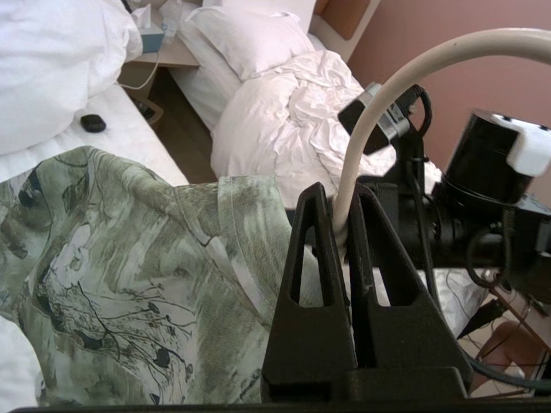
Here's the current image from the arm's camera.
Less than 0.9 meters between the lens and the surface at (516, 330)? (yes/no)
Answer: no
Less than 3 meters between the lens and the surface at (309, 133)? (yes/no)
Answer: yes
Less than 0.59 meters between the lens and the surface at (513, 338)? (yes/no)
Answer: no
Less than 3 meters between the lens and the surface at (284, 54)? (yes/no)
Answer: yes
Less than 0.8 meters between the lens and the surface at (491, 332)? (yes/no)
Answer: no
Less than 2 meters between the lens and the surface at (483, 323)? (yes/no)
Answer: yes
